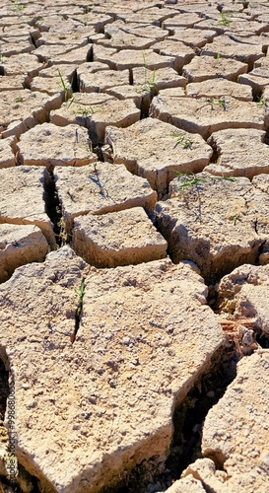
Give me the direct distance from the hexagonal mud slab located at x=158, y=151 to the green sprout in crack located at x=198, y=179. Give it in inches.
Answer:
It's about 5.4 in.
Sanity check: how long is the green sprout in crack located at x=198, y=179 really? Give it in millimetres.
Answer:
It's 92 mm long.
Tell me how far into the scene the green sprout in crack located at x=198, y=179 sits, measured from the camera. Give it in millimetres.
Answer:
1141 mm, roughly.
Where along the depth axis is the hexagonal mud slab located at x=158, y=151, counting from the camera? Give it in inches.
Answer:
Maybe 49.1 in.
